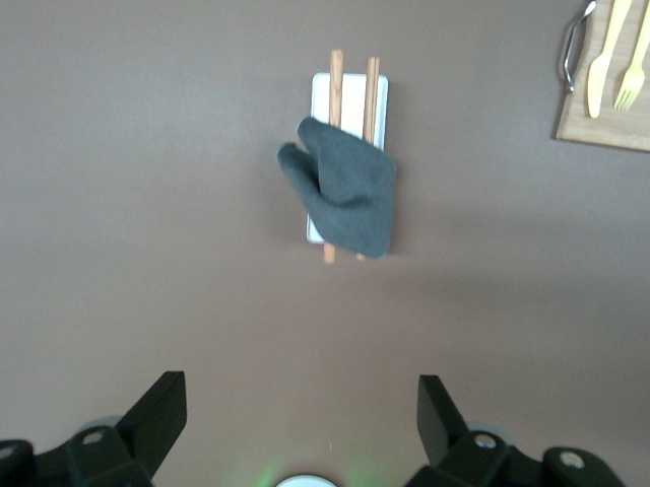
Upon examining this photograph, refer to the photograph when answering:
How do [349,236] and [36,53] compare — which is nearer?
[349,236]

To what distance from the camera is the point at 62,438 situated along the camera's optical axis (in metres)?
0.697

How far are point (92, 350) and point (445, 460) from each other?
714 mm

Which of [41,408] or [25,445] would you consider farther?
[41,408]

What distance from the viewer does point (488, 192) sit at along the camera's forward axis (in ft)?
1.909

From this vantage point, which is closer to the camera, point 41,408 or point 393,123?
point 393,123

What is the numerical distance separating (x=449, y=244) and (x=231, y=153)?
356mm

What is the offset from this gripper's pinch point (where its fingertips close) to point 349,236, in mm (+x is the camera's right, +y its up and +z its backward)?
(37, 76, -314)

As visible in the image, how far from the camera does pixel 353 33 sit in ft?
1.784

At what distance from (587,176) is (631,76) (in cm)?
13.7

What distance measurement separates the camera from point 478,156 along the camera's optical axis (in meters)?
0.572

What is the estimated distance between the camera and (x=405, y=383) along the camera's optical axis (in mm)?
650

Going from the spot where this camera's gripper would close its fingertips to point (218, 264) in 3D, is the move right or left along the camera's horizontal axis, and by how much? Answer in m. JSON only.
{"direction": "left", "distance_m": 0.162}

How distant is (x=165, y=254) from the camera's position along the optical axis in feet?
2.032

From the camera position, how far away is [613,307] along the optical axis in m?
0.611

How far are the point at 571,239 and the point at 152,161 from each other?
643mm

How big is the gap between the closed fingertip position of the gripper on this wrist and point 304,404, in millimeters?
542

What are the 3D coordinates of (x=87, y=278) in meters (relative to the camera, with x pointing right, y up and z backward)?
(-0.389, -0.050, -0.632)

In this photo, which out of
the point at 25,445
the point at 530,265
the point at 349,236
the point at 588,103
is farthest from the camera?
the point at 530,265

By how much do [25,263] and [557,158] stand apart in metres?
0.838

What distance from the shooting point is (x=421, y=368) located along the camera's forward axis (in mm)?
644

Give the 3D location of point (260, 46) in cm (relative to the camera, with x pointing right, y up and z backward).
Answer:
(-9.5, 28.4, -55.1)

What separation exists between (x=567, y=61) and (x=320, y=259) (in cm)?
44.4

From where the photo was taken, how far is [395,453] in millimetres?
679

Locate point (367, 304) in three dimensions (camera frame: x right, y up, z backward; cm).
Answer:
(6.2, -9.0, -62.5)

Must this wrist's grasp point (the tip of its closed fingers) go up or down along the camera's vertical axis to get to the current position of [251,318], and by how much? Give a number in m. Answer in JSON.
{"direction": "down", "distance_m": 0.051}

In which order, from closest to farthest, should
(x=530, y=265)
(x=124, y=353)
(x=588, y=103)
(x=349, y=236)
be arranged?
1. (x=349, y=236)
2. (x=588, y=103)
3. (x=530, y=265)
4. (x=124, y=353)
